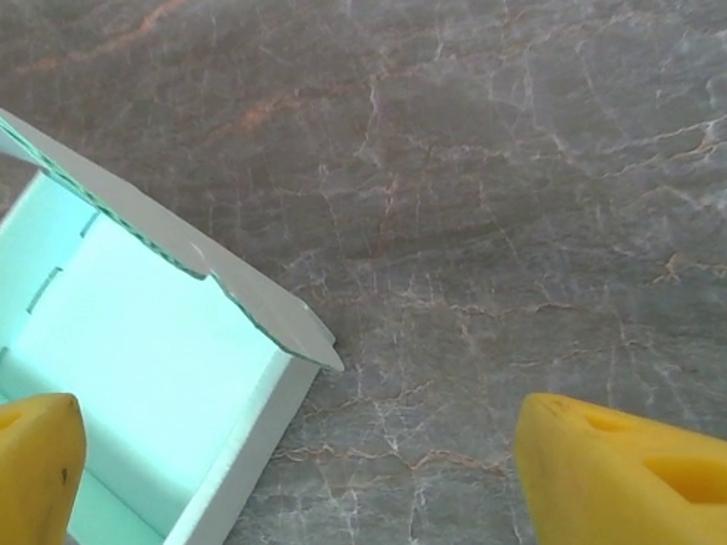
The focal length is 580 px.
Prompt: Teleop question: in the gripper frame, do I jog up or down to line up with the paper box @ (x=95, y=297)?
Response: Down.

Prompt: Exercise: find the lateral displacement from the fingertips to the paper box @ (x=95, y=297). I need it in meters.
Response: 0.098m to the left.

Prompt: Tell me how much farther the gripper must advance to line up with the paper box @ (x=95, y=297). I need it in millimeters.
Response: 163mm.

